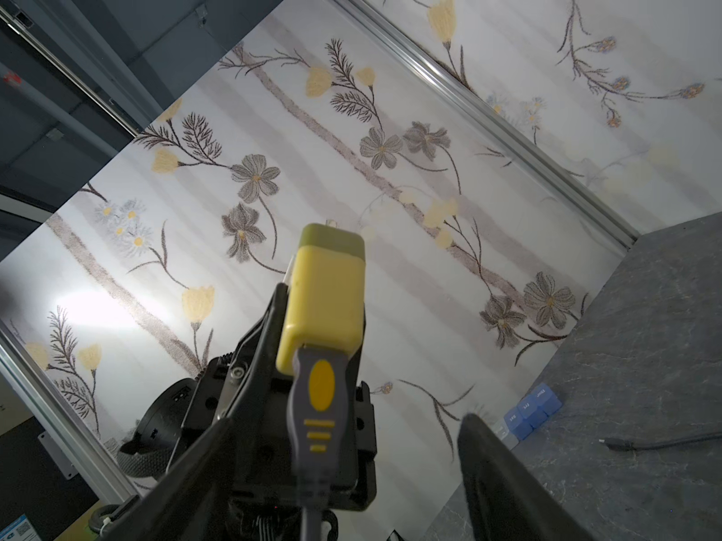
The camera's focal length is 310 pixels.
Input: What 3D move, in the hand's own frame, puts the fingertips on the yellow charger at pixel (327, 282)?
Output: left: 0.006 m, up: 0.031 m, forward: 0.035 m
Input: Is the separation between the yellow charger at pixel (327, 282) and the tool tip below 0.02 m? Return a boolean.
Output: false
